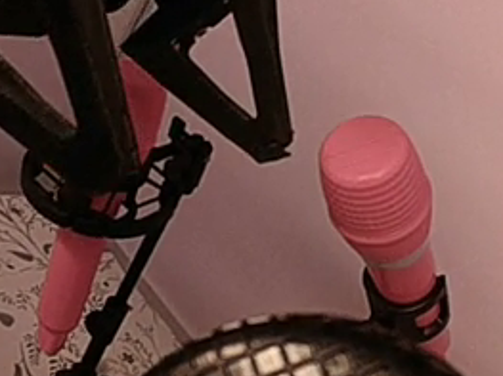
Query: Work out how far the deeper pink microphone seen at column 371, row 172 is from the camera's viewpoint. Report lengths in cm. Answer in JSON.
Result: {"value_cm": 24.6}
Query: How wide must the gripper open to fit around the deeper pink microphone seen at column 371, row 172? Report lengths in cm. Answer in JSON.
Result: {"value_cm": 4.1}
